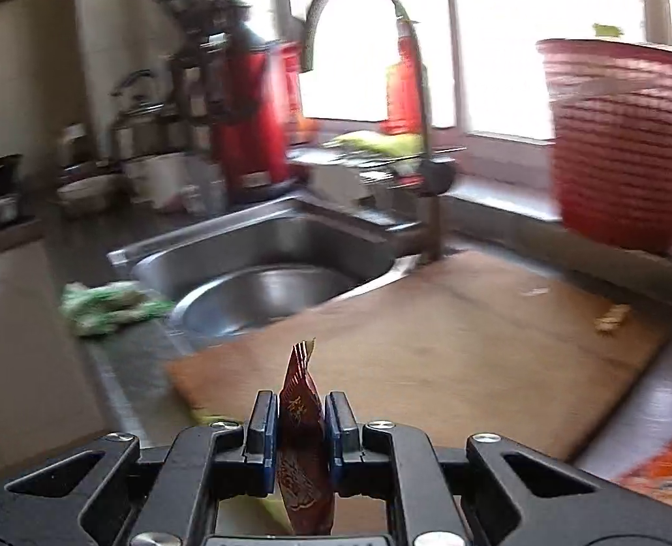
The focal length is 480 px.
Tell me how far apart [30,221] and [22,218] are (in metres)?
0.055

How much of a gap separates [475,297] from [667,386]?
20.6 cm

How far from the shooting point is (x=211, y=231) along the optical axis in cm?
80.4

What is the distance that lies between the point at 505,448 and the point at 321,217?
76.1 centimetres

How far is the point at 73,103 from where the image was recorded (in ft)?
4.479

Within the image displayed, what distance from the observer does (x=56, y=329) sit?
3.638 feet

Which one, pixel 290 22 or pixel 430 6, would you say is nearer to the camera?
pixel 430 6

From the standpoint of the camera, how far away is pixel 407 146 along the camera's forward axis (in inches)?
23.80

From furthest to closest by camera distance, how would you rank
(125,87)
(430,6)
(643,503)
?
1. (125,87)
2. (430,6)
3. (643,503)

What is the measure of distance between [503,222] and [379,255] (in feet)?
0.636

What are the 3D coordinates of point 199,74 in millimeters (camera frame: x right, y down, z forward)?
(-244, -363, 809)

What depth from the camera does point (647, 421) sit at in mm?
291

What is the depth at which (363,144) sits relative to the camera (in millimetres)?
601

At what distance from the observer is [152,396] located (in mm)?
371

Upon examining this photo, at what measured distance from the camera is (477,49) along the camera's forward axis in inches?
28.25

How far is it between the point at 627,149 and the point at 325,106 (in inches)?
33.13

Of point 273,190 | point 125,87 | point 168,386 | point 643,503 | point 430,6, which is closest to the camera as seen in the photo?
point 643,503

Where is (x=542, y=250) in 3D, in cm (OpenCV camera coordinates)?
(25.3, -2.9, 55.7)

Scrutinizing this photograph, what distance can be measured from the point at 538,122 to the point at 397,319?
0.468 m

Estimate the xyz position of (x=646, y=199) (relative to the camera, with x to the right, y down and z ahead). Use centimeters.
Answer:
(31.3, -7.4, 41.1)

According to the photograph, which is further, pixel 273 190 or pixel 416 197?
pixel 273 190

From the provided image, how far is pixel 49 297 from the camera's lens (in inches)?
42.32
